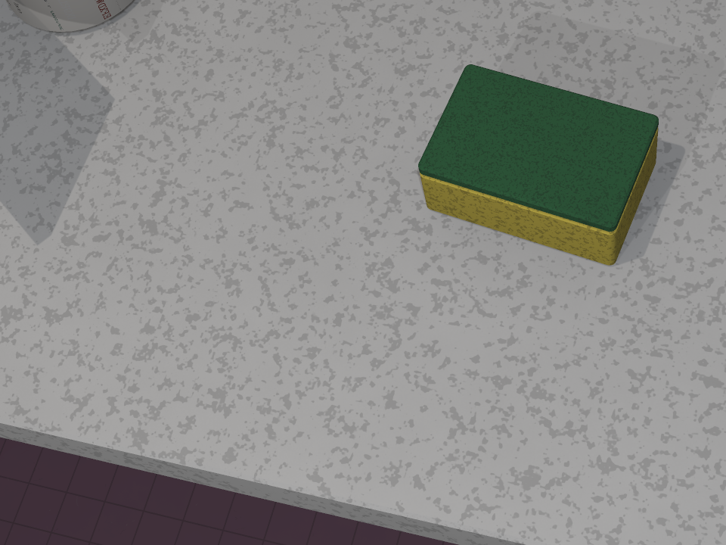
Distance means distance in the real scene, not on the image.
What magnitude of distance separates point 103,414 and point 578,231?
24.1cm

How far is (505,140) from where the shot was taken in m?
0.659

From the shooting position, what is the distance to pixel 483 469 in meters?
0.629

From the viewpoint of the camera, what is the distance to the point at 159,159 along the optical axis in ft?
2.403

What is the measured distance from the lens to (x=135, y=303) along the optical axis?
0.695m

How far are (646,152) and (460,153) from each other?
0.086 metres

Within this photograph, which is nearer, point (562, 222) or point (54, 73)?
point (562, 222)

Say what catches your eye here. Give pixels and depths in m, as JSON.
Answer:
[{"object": "sponge", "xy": [540, 163], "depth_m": 0.650}]

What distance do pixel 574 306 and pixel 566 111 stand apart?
92 mm

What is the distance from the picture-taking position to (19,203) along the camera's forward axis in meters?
0.733

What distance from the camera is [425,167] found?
2.160ft

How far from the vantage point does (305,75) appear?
743 mm

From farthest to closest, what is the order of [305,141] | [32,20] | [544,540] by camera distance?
1. [32,20]
2. [305,141]
3. [544,540]

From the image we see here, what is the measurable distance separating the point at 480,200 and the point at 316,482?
152mm

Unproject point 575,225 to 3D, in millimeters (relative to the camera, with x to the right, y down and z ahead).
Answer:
(98, -21, 643)

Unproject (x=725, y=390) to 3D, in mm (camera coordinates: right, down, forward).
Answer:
(163, 53, 629)

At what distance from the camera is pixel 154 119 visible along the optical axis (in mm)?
745

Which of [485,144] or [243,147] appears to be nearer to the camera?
[485,144]
